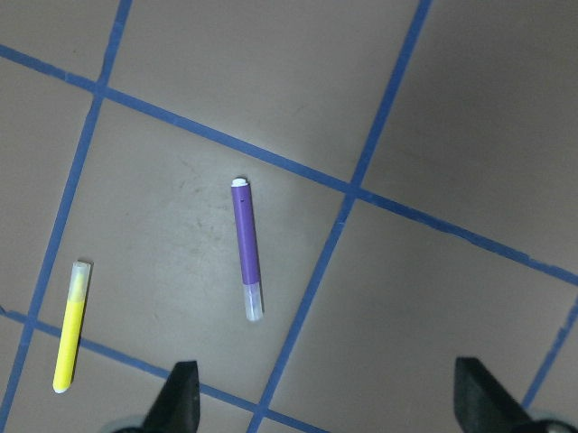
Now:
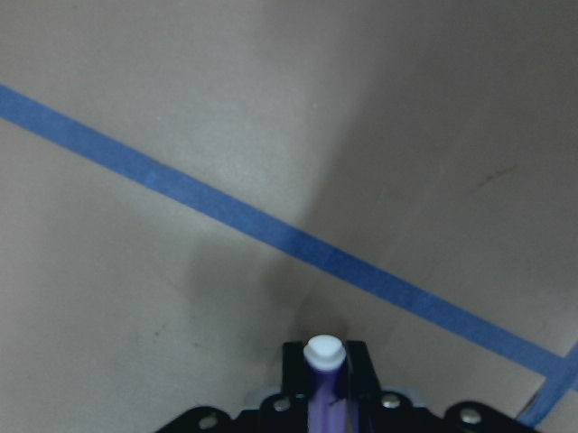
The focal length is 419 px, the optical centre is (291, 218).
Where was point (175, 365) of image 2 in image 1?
[189, 202]
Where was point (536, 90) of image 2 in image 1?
[310, 75]
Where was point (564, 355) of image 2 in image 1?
[349, 182]
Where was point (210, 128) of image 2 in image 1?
[197, 100]
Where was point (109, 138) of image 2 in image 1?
[161, 107]
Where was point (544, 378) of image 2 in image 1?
[343, 194]
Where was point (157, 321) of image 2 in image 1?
[181, 181]
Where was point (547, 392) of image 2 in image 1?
[347, 201]
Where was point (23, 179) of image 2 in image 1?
[130, 126]
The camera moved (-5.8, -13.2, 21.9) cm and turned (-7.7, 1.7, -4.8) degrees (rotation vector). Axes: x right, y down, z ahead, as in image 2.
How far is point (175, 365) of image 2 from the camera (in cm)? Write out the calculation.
In image 1: (189, 202)
Lens distortion: small
With the camera's turn undone = (189, 202) rotated by (7.7, -1.7, 4.8) degrees = (178, 135)
Disparity in y = 135 - 365 = -230 px
Pixels from centre = 135 - 218 = -83 px
Depth = (focal length * move down - pixels from centre * move ahead) / disparity = (419 * (-13.2) - (-83) * 21.9) / (-230) = (-5530.8 - (-1817.7)) / (-230) = -3713.1 / (-230) = 16.1 cm
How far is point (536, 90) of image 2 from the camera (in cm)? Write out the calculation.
In image 1: (310, 75)
Lens distortion: small
With the camera's turn undone = (310, 75) rotated by (7.7, -1.7, 4.8) degrees = (313, 11)
Disparity in x = 313 - 536 = -223 px
Pixels from centre = 313 - 291 = 22 px
Depth = (focal length * move right - pixels from centre * move ahead) / disparity = (419 * (-5.8) - 22 * 21.9) / (-223) = (-2430.2 - 481.8) / (-223) = -2912 / (-223) = 13.1 cm
